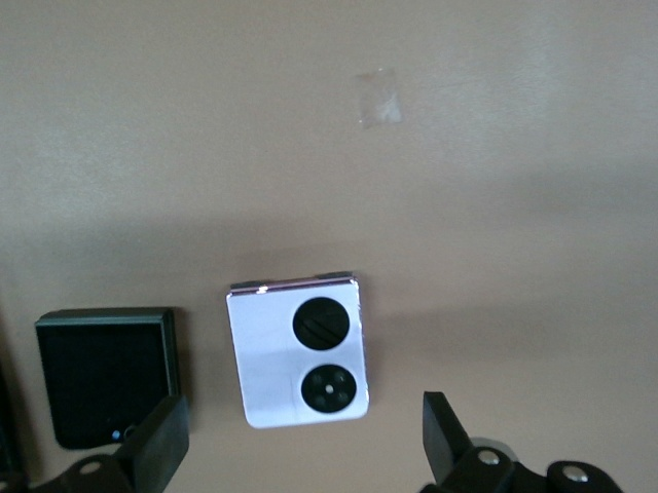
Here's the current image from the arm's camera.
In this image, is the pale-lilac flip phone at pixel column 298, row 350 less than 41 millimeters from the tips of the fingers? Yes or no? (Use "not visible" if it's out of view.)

No.

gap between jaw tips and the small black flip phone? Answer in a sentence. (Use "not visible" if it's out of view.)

I'd put it at 140 millimeters.

